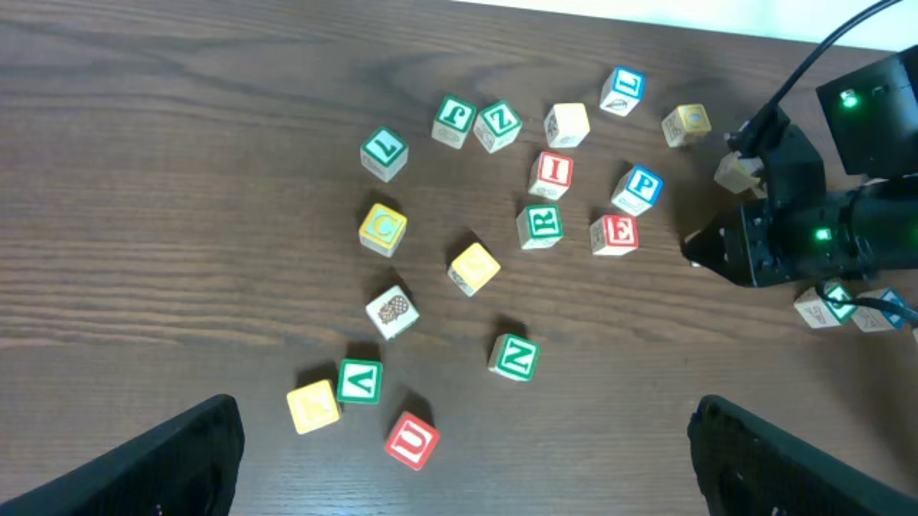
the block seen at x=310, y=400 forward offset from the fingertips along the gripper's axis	183mm.
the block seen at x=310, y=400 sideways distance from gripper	Left 108mm.
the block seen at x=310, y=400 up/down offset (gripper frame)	Down 166mm.
